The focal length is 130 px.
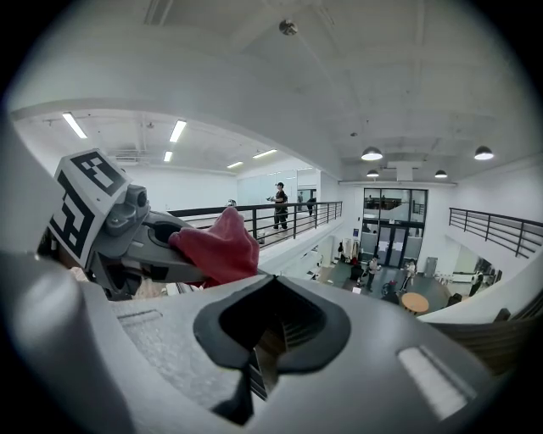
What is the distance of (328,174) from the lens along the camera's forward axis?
4737 mm

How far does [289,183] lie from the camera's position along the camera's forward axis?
533.9 cm

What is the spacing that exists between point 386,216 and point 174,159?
11.129 m

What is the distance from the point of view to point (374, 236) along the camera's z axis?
235.56 inches

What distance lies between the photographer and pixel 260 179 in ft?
20.933

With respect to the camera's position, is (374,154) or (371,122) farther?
(371,122)

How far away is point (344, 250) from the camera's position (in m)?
6.599

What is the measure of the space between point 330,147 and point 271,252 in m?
4.372

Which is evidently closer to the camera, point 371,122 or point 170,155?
point 371,122

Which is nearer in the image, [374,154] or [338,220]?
[374,154]

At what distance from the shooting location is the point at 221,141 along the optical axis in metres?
4.755

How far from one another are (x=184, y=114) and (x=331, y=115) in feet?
12.024

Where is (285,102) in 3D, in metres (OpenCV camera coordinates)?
(0.194, -2.287, 2.139)

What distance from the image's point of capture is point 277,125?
2.057 m

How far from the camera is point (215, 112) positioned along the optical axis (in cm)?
123.7

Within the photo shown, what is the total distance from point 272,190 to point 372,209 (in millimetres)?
5462

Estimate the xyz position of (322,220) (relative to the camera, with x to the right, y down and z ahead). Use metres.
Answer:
(1.854, 0.267, 4.887)
